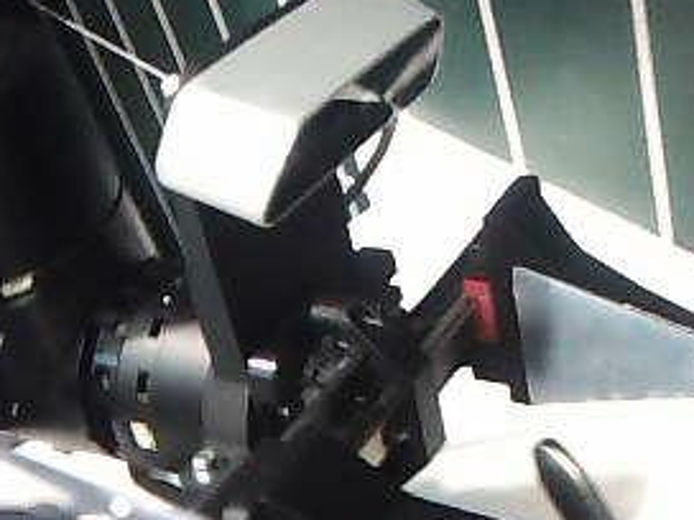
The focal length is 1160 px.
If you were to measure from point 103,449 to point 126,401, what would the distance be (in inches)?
0.85

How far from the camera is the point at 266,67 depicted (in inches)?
8.68

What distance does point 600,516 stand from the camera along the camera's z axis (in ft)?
0.761

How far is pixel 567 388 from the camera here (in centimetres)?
29.6

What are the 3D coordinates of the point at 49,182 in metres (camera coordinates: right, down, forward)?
(-0.070, -0.018, 0.288)

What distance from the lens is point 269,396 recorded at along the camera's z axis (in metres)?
0.260

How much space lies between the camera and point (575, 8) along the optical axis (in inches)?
14.95

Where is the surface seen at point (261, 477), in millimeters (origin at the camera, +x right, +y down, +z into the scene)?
(-16, 42, 225)

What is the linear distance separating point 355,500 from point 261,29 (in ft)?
0.306

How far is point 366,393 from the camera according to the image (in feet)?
0.874

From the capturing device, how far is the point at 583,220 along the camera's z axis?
0.441 metres

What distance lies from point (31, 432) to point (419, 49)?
0.486 feet

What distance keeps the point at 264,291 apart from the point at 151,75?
55.2 centimetres

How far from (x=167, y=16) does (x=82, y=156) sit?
0.426 meters

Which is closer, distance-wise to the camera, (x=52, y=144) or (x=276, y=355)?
(x=276, y=355)

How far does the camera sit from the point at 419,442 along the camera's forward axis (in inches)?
11.00

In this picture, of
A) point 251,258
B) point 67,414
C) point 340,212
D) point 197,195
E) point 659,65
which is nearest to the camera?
point 197,195

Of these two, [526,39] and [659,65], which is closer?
[659,65]

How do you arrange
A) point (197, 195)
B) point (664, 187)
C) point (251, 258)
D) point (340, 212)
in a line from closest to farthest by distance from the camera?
point (197, 195) → point (251, 258) → point (340, 212) → point (664, 187)

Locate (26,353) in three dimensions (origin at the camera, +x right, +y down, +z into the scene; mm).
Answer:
(-79, 23, 299)

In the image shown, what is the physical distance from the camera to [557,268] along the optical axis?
0.938 feet

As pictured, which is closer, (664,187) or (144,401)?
(144,401)
